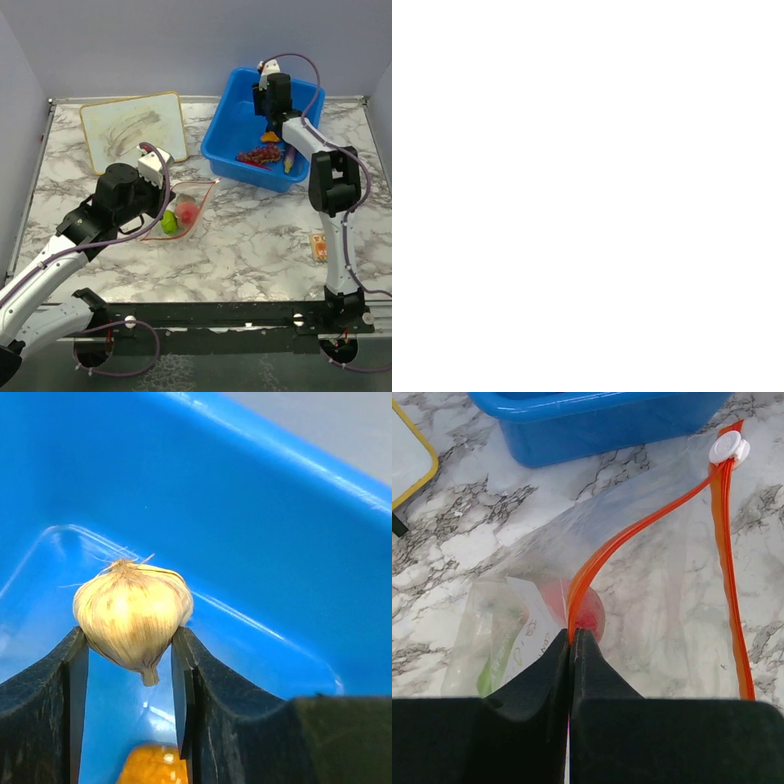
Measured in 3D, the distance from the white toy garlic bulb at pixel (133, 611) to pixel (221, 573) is twelve centimetres.
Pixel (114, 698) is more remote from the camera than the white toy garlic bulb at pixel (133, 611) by ten centimetres.
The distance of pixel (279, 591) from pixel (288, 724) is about nineteen centimetres.
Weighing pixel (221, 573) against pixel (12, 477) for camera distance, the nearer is pixel (12, 477).
